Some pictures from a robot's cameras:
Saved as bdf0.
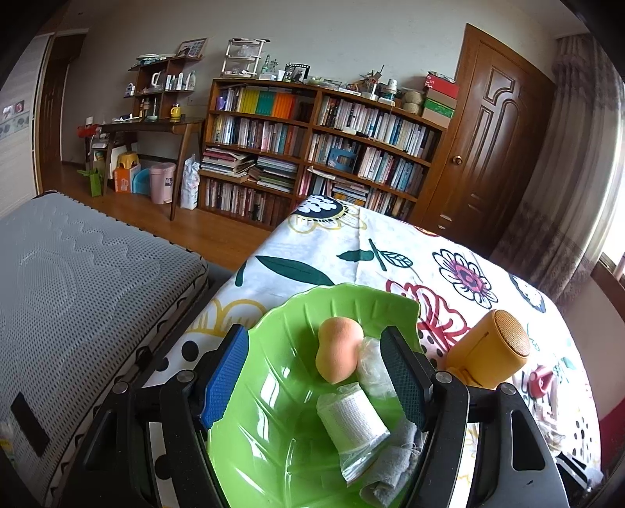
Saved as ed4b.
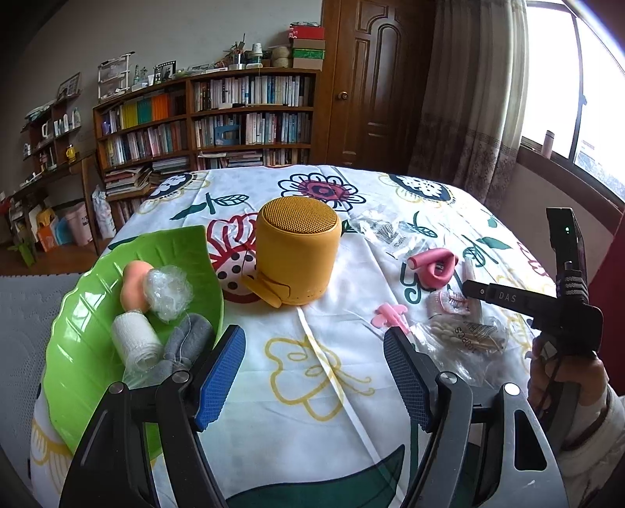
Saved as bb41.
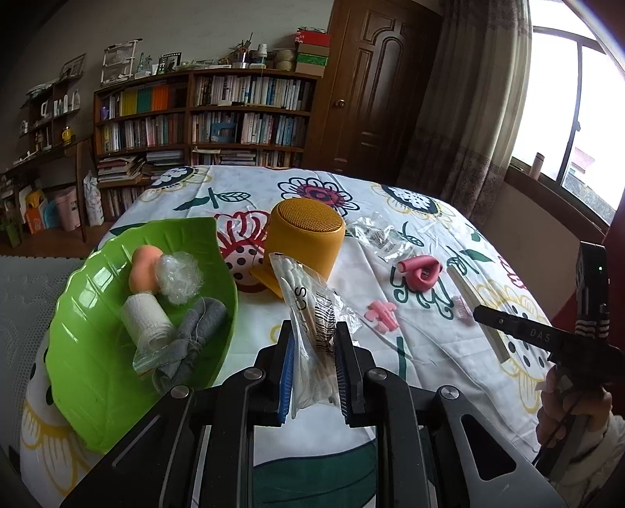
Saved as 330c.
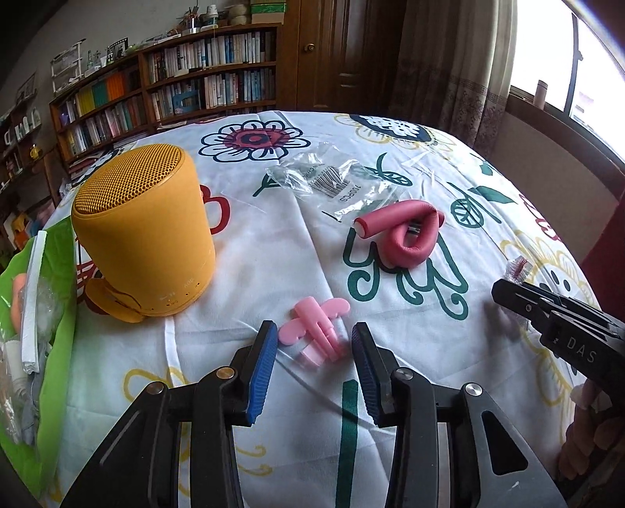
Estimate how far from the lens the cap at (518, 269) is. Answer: about 0.138 m
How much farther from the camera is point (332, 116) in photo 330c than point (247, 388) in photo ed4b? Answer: 0.201 m
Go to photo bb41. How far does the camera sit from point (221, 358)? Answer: about 0.134 m
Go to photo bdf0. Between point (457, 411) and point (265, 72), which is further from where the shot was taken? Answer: point (265, 72)
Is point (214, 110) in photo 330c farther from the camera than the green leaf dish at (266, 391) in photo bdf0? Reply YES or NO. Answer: YES
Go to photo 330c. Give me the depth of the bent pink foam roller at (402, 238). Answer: about 0.162 m
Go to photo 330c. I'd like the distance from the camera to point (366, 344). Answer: about 0.094 m
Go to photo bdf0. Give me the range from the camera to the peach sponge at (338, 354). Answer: about 0.175 m
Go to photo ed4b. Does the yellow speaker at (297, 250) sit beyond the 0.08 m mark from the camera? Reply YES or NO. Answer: YES
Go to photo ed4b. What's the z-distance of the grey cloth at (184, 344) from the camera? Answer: about 0.141 m
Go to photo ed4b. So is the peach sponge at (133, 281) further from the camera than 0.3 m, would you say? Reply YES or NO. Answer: NO
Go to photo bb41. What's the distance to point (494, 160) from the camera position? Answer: about 0.993 m
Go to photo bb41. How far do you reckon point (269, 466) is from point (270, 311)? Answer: about 0.141 m
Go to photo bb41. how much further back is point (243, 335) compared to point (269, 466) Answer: about 0.081 m
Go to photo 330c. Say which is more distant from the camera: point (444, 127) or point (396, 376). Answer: point (444, 127)
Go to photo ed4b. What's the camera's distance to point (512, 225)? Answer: about 1.013 m
